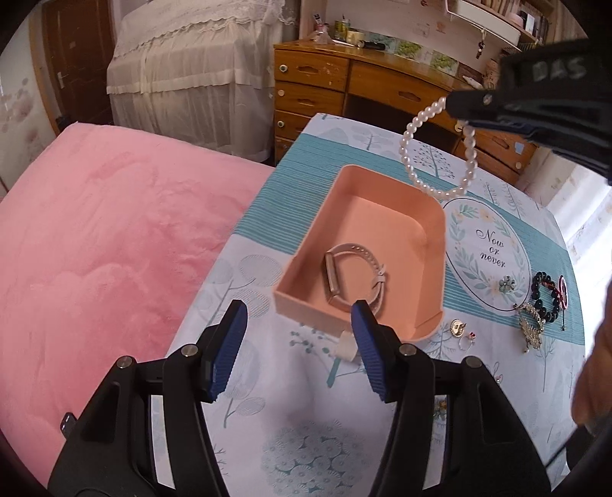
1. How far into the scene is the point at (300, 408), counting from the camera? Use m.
0.156
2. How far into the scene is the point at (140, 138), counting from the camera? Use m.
0.602
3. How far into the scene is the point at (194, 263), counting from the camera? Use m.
0.370
